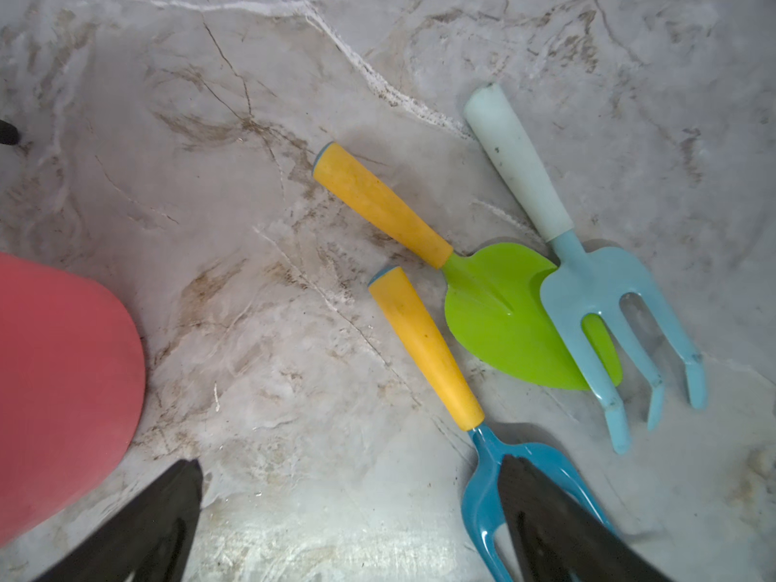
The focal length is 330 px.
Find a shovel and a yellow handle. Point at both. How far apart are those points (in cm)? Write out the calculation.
Shovel: at (500, 324), depth ≈ 20.4 cm
Yellow handle: at (342, 174), depth ≈ 19.9 cm
Gap across the image ≈ 13.1 cm
Depth gap = 20.4 − 19.9 = 0.5 cm
Distance = √(gap across the image² + depth gap²) = √(13.1² + 0.5²) = 13.1 cm
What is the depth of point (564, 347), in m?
0.192
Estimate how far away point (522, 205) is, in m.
0.208
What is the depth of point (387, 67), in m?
0.242
